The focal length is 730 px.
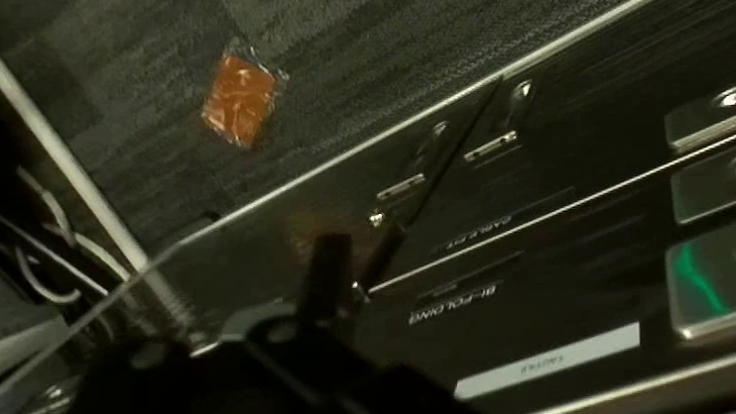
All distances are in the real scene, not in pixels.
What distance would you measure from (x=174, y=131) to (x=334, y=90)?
0.309 metres

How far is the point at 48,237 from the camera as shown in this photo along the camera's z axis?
140.1cm

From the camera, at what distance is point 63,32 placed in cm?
125.8

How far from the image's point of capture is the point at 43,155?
133.9cm

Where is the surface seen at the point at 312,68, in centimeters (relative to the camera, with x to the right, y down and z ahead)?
(-8.3, -21.3, 113.7)

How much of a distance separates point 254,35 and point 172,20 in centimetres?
14.1

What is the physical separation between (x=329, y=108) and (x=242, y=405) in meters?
1.061

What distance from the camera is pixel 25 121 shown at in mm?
1320

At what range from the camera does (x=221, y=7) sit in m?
1.145

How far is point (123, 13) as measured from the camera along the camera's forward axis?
1.206 m

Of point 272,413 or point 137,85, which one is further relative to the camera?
point 137,85

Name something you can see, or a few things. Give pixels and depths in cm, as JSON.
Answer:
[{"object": "orange packet", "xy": [241, 101], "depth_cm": 120.3}]

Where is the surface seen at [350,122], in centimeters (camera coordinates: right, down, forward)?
(-2.6, -13.3, 115.4)

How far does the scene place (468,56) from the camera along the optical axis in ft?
3.451

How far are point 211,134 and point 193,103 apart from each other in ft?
0.187

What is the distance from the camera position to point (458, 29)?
40.96 inches
